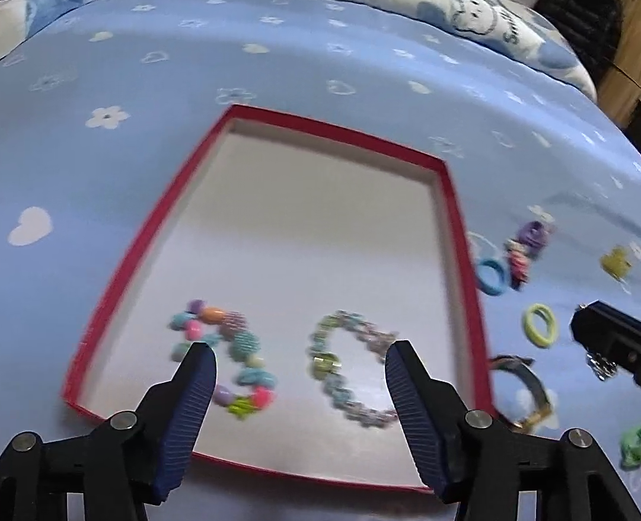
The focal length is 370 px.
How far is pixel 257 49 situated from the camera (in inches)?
17.60

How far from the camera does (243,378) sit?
7.13 inches

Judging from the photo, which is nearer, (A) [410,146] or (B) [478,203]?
(B) [478,203]

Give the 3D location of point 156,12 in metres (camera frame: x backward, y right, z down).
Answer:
(-0.487, -0.283, -0.439)

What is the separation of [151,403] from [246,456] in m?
0.097

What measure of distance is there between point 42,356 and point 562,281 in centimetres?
42.9

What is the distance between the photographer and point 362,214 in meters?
0.290

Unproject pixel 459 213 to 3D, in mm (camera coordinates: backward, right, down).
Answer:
(-281, 113, -38)

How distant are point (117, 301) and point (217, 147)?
16.8cm

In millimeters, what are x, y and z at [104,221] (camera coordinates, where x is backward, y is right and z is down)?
(-224, -152, -27)

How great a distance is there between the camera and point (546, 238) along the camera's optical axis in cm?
32.9

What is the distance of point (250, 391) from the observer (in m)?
0.178

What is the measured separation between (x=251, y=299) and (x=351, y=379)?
75 mm

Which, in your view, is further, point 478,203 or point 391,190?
point 478,203

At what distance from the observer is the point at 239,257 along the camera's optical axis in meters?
0.234

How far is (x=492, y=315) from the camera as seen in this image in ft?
0.840

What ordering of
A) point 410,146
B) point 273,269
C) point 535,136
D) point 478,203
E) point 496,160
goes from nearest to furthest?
point 273,269, point 478,203, point 410,146, point 496,160, point 535,136

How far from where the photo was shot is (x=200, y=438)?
0.157 metres

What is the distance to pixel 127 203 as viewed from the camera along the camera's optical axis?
240mm

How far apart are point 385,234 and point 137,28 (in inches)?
19.99

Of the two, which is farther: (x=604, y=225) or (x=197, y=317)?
(x=604, y=225)

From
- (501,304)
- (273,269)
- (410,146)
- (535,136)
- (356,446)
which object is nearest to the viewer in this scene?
(356,446)

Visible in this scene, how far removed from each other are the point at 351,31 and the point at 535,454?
0.713m
